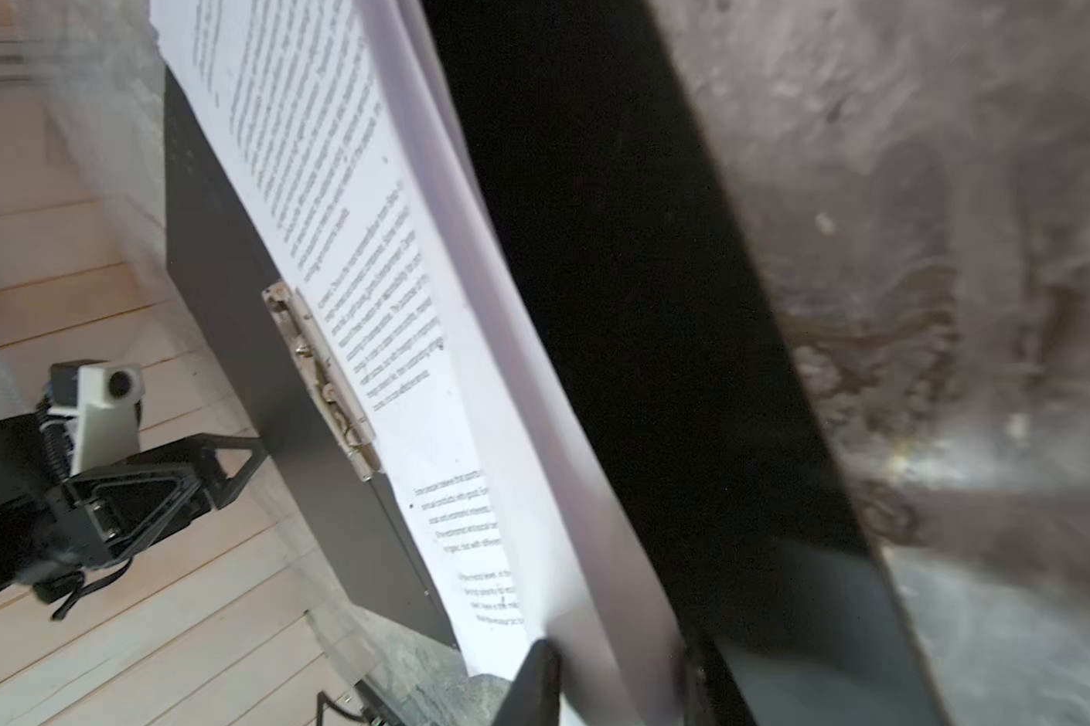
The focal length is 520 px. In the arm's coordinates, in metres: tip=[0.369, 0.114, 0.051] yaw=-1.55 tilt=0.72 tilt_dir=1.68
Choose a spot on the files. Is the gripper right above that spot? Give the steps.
Files: at (355, 255)
Going straight down, the gripper lands at: (607, 668)
Gap right in the picture ≈ -0.134 m
Gap up in the picture ≈ 0.037 m
Picture right, in the arm's axes = (cos(yaw), sin(yaw)) = (cos(-1.55), sin(-1.55)) = (0.021, -1.000)
Picture up, in the arm's axes = (-sin(yaw), cos(yaw)) = (1.000, 0.021)
Move = gap right · picture right + gap up · picture up = -0.134 · (0.021, -1.000) + 0.037 · (1.000, 0.021) = (0.034, 0.135) m
New position = tip + move = (0.369, 0.114) + (0.034, 0.135) = (0.403, 0.249) m
Distance to move = √(0.034² + 0.135²) = 0.139 m
Lined up (within 0.02 m)? 0.139 ≥ 0.02, so no
